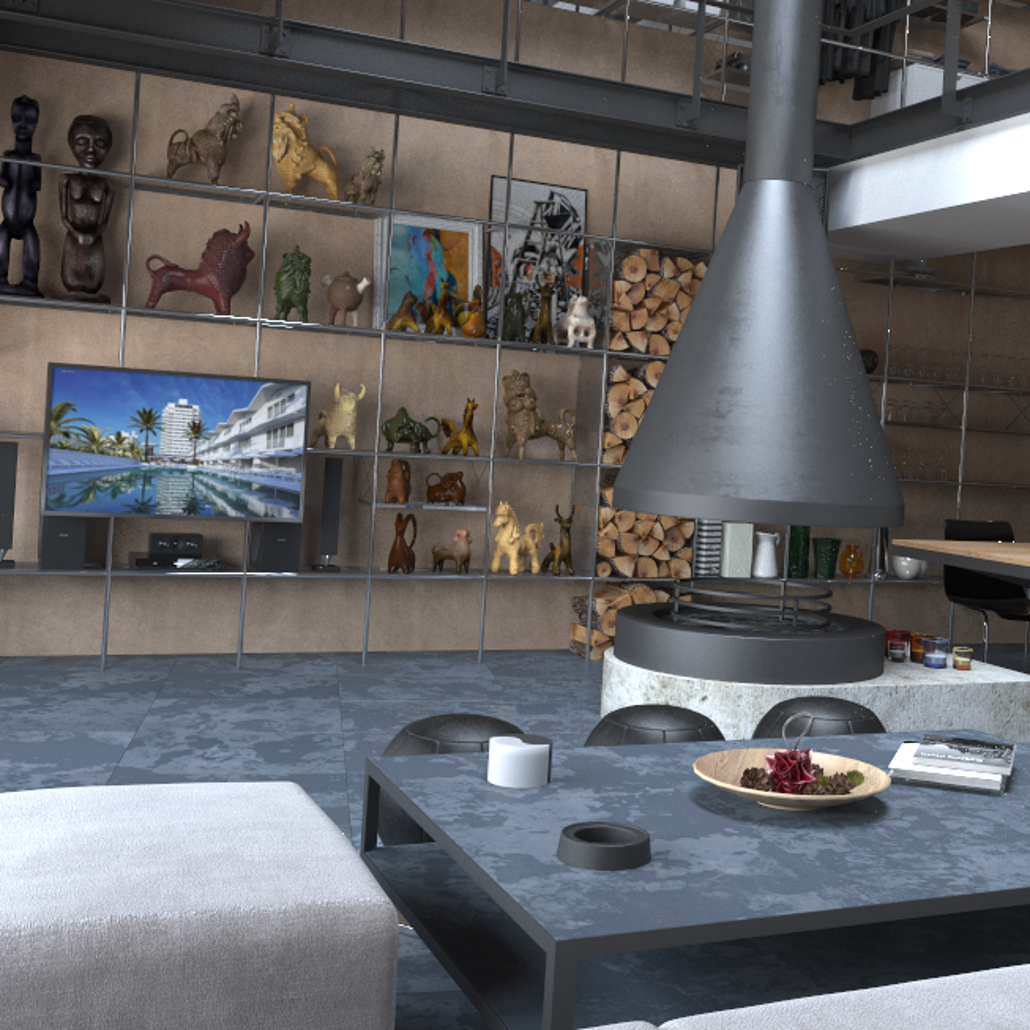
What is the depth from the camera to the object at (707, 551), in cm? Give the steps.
Opposite edges: (707, 519), (706, 576)
True size across the view ≈ 30.2 cm
Size in pixels = √((707 - 706)² + (576 - 519)²) = 57 px
Focal length ≈ 1400 px
Depth = focal length × true size / size in pixels = 1400 × 30.2 / 57 = 741.8 cm
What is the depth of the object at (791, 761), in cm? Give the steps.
Opposite edges: (796, 711), (800, 793)
True size across the view ≈ 16.2 cm
Size in pixels = √((800 - 796)² + (793 - 711)²) = 82 px
Depth = focal length × true size / size in pixels = 1400 × 16.2 / 82 = 276.6 cm
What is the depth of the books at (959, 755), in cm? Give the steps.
Opposite edges: (917, 748), (1013, 759)
True size across the view ≈ 21.7 cm
Size in pixels = √((1013 - 917)² + (759 - 748)²) = 97 px
Depth = focal length × true size / size in pixels = 1400 × 21.7 / 97 = 313.2 cm
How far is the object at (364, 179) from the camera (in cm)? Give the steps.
Opposite edges: (376, 149), (357, 204)
True size across the view ≈ 27.1 cm
Size in pixels = √((376 - 357)² + (204 - 149)²) = 58 px
Depth = focal length × true size / size in pixels = 1400 × 27.1 / 58 = 654.1 cm
